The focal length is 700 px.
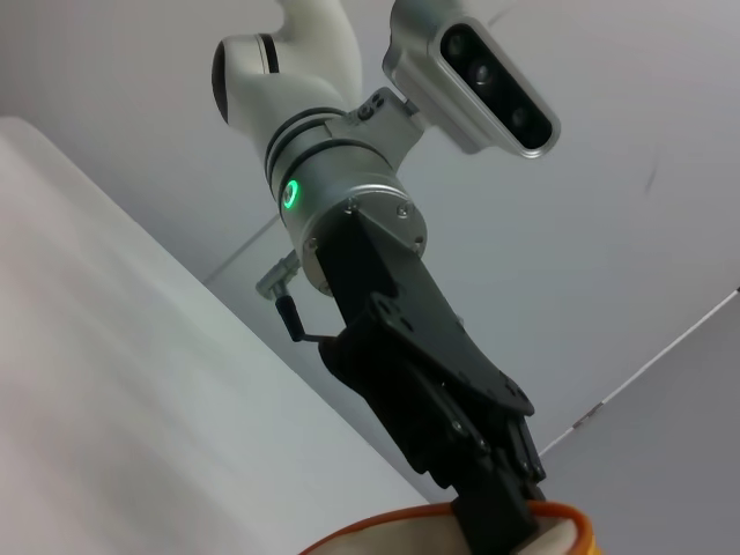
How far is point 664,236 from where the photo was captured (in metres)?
0.804

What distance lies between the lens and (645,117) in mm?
753

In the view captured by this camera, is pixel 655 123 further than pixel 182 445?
Yes

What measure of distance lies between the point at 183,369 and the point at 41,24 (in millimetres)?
362

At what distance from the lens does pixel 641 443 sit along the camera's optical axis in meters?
0.792

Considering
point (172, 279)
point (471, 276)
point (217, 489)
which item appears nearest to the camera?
point (217, 489)

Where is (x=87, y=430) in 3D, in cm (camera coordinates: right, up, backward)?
(-16.2, -8.5, -39.4)

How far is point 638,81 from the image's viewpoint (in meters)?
0.739

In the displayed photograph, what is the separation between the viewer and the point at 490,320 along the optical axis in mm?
813

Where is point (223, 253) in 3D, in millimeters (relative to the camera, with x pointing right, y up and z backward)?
(-165, 27, -750)

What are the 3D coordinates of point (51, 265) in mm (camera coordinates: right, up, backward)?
(-227, 10, -491)

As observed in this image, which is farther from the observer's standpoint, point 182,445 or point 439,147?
point 439,147

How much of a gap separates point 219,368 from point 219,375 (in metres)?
0.011

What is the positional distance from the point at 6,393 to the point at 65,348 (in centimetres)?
7.2

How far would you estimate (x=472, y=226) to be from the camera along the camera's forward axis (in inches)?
30.43

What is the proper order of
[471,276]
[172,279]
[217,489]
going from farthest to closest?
[471,276] > [172,279] > [217,489]

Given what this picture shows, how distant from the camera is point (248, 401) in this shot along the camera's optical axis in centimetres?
60.4

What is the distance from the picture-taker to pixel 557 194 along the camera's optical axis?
0.772 metres

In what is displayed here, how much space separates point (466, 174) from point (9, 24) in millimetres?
462

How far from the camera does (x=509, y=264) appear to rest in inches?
31.22

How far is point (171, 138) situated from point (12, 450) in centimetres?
43.0

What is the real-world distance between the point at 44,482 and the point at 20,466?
0.046 ft
